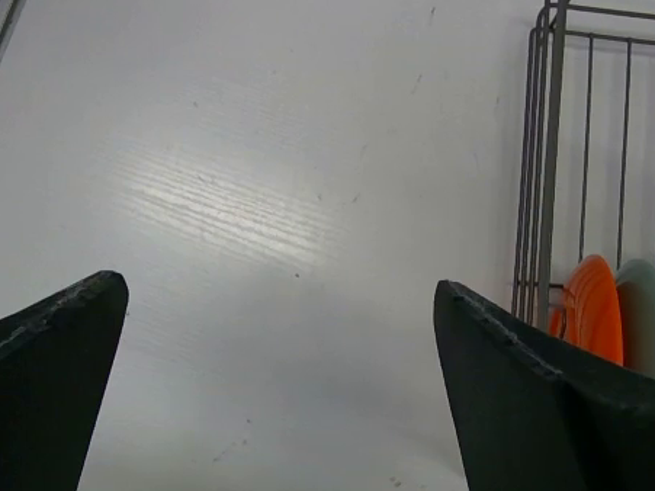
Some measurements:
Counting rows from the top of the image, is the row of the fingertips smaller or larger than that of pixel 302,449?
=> smaller
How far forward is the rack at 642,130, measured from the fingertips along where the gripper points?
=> about 25.9 centimeters
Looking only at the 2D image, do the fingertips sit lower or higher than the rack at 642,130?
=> lower
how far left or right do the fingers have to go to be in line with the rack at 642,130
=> right 27.2 centimeters
